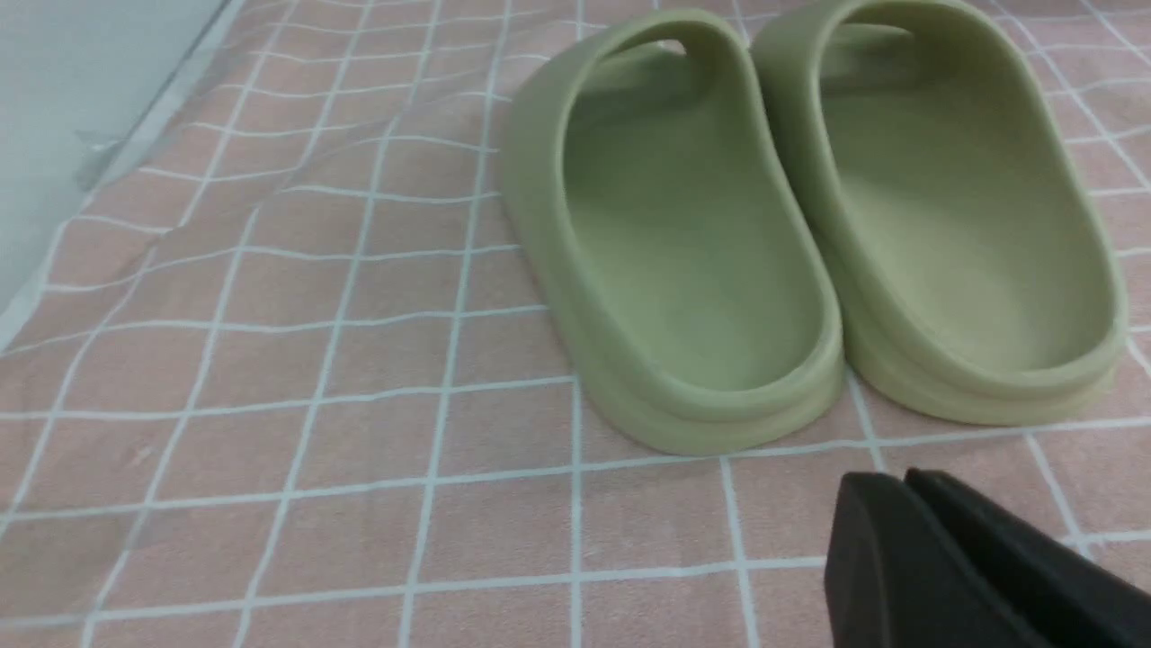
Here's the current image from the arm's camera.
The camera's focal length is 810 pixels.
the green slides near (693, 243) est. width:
4 inches
